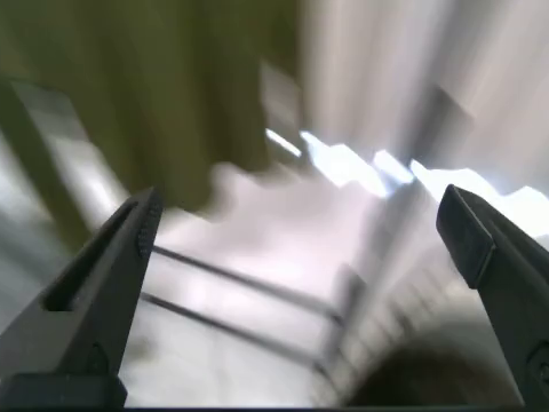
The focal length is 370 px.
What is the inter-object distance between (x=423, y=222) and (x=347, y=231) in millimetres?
253

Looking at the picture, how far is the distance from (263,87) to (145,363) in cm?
69.0

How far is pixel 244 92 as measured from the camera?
54.1 centimetres

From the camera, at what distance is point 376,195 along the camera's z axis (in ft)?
3.95

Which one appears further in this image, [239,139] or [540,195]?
[540,195]

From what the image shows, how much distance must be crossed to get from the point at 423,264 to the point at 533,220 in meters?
0.43

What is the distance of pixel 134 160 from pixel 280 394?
0.60m

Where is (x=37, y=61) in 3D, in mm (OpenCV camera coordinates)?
(-264, -161, 403)

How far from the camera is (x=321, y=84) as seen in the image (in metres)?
1.11

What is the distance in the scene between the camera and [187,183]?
0.60 metres

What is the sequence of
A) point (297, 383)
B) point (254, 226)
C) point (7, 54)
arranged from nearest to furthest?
1. point (7, 54)
2. point (297, 383)
3. point (254, 226)

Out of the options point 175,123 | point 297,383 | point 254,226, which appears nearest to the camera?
point 175,123

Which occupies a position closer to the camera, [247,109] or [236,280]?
[247,109]

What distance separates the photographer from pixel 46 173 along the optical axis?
50.2 centimetres

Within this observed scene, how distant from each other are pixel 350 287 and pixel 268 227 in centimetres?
29.6

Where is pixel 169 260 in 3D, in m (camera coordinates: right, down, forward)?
(-0.290, 0.150, 1.015)

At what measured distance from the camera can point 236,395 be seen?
2.687 ft

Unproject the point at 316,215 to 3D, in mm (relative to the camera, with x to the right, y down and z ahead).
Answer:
(128, 31, 1142)

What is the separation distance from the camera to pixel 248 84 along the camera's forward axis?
535mm

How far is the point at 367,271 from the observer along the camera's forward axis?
40.41 inches

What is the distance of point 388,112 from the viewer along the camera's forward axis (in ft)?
3.57

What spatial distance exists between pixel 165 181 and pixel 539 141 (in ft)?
3.37

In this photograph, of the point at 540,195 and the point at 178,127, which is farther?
the point at 540,195
